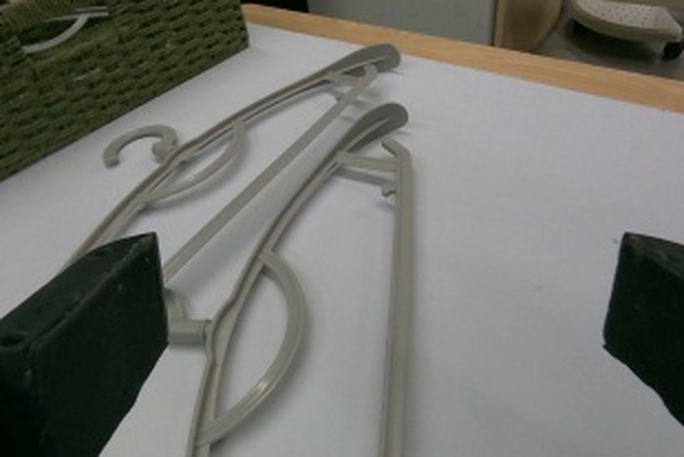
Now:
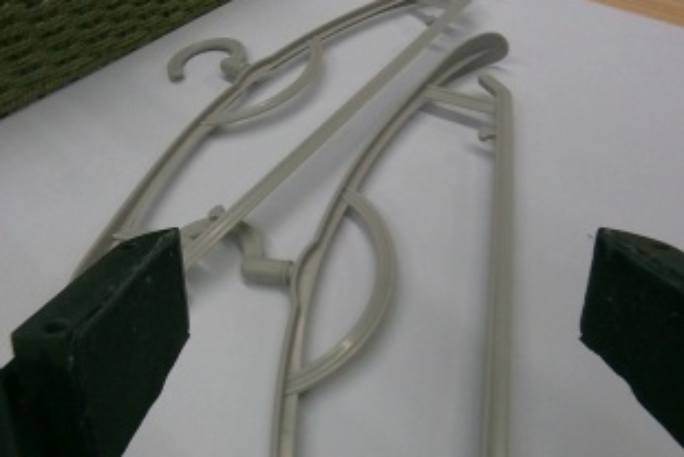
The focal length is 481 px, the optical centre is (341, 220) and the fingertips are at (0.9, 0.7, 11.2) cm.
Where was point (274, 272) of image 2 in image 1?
[193, 331]
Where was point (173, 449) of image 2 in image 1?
out of view
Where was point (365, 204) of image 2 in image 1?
[279, 262]
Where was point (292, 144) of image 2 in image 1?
[215, 210]
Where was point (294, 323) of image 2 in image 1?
[209, 377]
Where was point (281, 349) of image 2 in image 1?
[195, 404]
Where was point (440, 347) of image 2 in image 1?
[347, 387]
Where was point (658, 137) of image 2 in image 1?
[545, 182]
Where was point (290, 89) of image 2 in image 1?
[215, 163]
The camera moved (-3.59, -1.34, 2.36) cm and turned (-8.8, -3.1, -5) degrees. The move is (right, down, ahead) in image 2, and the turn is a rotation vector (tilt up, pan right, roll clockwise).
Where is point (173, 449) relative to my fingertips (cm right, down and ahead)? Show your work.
In image 1: out of view, so can't triangulate
Estimated depth ≈ 20.4 cm
Right of the camera = (x - centre x) · depth / focal length = (173 - 341) · 20.4 / 481 = -7.1 cm
Down from the camera = (y - centre y) · depth / focal length = (449 - 220) · 20.4 / 481 = 9.7 cm
Offset = (right, down, depth) - fingertips = (-7.1, 9.7, 20.4) - (0.9, 0.7, 11.2) = (-8.0, 9.0, 9.2) cm
If I closed now, would that point be between the fingertips? no
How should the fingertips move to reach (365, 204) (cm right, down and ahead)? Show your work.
In image 1: (279, 262)
Lens distortion: small
Without the rotation = (279, 262) rotated by (8.8, 3.1, 5) degrees = (305, 184)
Disparity in x = 305 - 365 = -60 px
Pixels from centre = 305 - 341 = -36 px
Depth = (focal length · move right - pixels from centre · move ahead) / disparity = (481 · (-3.59) - (-36) · 2.36) / (-60) = (-1726.79 - (-84.96)) / (-60) = -1641.83 / (-60) = 27.4 cm
Right of the camera = (x - centre x) · depth / focal length = (365 - 341) · 27.4 / 481 = 1.4 cm
Down from the camera = (y - centre y) · depth / focal length = (204 - 220) · 27.4 / 481 = -0.9 cm
Offset = (right, down, depth) - fingertips = (1.4, -0.9, 27.4) - (0.9, 0.7, 11.2) = (0.5, -1.6, 16.2) cm
If I closed now, would that point be between the fingertips? no
